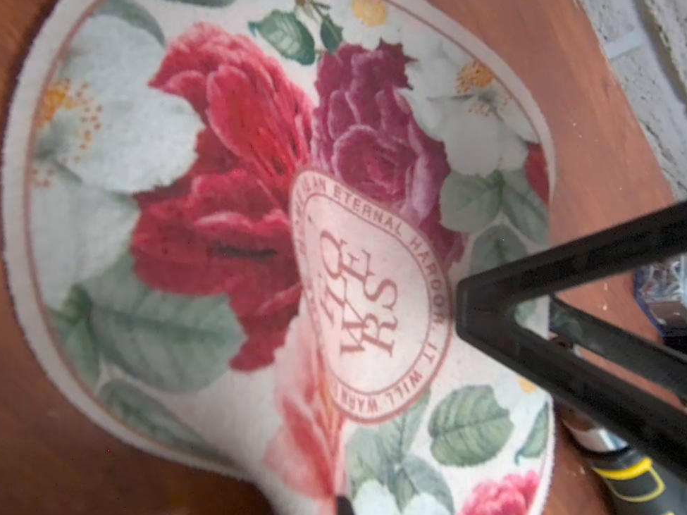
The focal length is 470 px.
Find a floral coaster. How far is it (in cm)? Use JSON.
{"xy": [280, 151], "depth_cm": 11.2}
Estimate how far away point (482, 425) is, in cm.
13.2
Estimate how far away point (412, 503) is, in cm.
11.7
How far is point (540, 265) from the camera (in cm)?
11.0
